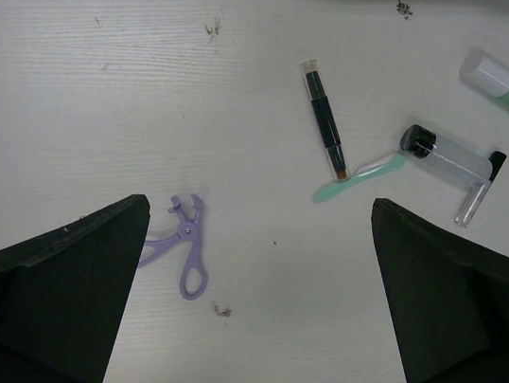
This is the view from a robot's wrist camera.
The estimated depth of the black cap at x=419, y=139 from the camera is 357 mm.
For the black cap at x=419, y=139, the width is 30 mm.
